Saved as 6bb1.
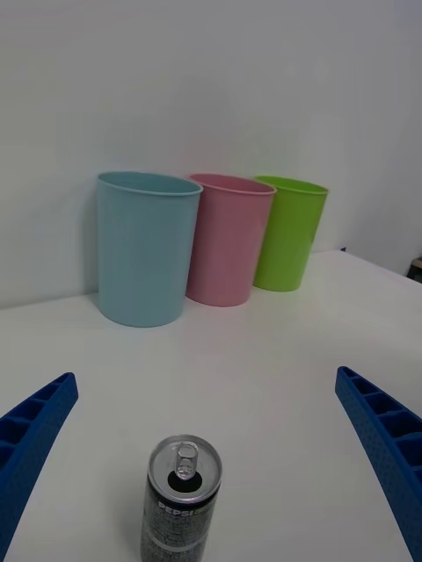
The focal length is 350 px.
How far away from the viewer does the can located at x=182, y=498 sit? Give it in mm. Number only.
220
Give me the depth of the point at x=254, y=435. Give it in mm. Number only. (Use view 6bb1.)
392
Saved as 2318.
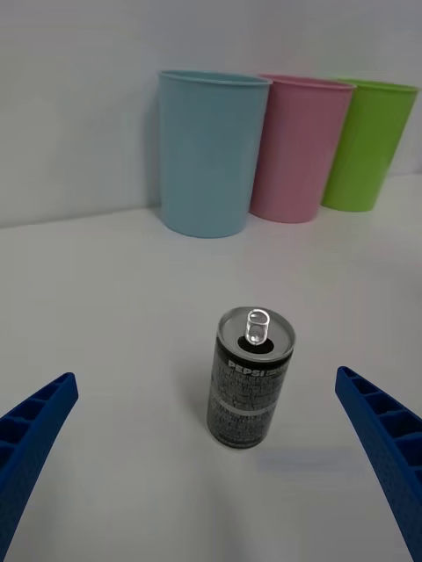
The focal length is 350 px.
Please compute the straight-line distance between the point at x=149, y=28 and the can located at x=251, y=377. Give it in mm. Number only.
517
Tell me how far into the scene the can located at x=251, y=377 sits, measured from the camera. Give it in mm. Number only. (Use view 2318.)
217
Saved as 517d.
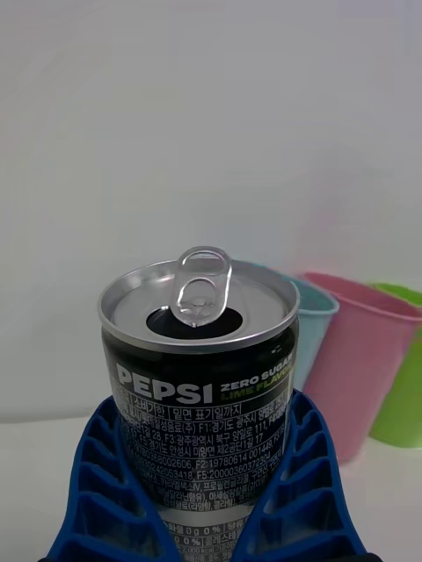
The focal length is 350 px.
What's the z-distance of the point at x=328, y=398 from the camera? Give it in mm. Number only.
429
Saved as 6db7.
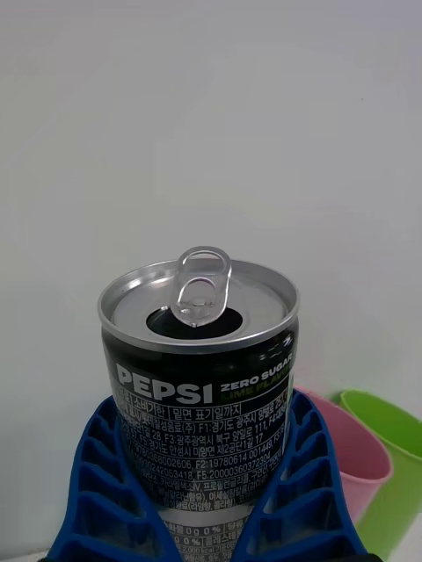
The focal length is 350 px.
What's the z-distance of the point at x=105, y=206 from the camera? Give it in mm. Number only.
293
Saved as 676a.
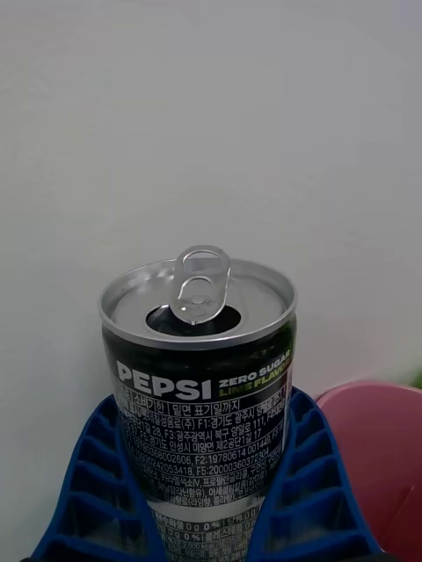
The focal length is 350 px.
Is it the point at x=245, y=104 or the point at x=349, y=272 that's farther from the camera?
point at x=349, y=272
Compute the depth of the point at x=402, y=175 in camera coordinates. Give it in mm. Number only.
221
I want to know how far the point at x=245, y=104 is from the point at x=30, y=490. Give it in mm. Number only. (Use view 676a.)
238
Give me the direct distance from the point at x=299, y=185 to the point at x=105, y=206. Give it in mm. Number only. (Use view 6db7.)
211
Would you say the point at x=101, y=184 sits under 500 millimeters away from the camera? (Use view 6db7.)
yes
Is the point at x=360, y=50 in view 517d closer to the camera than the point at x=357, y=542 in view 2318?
no
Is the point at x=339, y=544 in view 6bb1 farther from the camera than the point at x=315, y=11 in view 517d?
no
